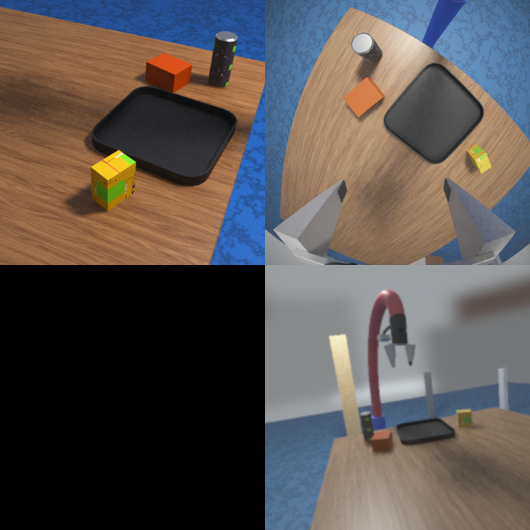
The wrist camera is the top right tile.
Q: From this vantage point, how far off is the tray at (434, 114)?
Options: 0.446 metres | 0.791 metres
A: 0.446 metres
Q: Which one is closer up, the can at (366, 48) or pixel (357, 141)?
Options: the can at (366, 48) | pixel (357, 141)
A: the can at (366, 48)
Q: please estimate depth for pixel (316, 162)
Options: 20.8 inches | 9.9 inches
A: 20.8 inches
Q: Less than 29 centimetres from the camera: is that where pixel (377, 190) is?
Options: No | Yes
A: No
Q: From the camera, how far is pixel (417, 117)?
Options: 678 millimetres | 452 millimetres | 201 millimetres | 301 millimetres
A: 452 millimetres
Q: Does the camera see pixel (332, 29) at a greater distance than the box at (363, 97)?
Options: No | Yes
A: Yes
